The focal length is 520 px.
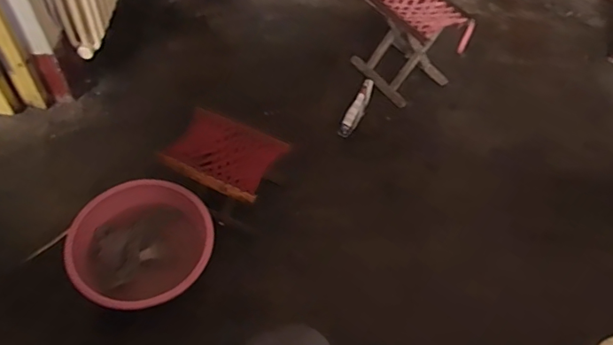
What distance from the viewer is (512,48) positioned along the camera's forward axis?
2030 mm

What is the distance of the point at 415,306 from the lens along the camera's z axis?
1380mm

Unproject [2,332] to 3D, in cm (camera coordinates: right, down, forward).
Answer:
(-70.6, 37.1, 119.7)

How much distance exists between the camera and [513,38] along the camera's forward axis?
6.709 ft

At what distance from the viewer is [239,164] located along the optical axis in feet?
4.604

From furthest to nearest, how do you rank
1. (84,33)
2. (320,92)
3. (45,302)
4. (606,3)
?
(606,3)
(320,92)
(84,33)
(45,302)

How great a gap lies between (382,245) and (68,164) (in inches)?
37.36

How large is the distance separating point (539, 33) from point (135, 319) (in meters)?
1.823

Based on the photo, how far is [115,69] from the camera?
172.6 cm

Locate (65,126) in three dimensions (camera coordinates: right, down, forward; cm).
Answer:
(-78.2, -15.1, 167.7)

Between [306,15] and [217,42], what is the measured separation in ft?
1.534

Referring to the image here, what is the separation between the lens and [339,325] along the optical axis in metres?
1.422

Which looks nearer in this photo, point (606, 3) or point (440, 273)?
point (440, 273)

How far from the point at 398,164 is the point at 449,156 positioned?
18.2 centimetres

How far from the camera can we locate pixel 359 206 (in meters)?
1.535

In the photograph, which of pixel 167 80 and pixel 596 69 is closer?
pixel 167 80

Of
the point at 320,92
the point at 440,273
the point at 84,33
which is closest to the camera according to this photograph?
the point at 440,273

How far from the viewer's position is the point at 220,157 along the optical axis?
141.6 centimetres

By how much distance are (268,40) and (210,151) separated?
73.7 cm

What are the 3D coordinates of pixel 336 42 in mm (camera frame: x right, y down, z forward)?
(118, -517, 2042)

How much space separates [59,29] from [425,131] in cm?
120.6

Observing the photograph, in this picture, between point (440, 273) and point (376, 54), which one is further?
point (376, 54)

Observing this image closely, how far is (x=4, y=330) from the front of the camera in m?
1.197
